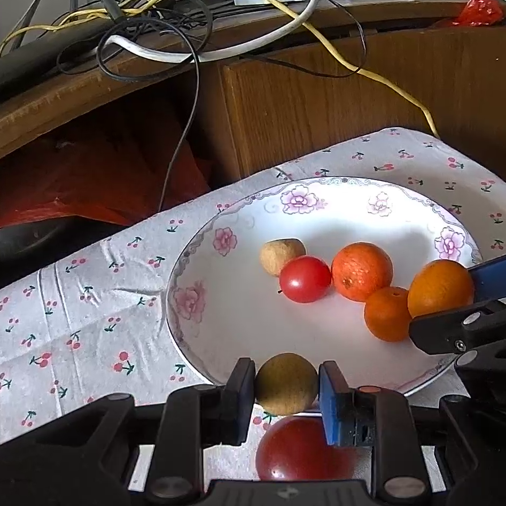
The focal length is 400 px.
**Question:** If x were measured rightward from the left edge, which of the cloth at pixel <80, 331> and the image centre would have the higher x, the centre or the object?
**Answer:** the centre

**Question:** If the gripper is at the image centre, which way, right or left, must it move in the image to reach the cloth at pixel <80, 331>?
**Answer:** left

